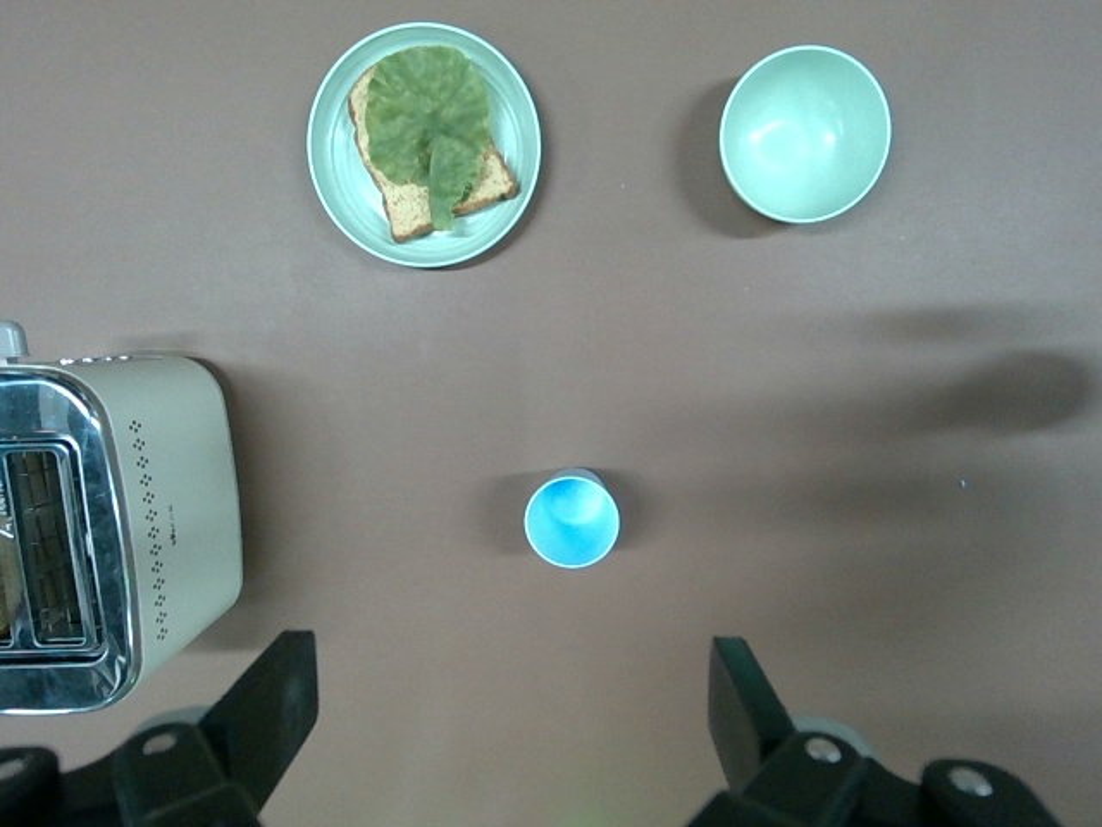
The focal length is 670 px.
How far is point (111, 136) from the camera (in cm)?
58.7
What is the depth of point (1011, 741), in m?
0.651
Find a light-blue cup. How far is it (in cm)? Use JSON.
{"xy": [572, 516], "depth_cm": 61.6}
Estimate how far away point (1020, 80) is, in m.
0.565
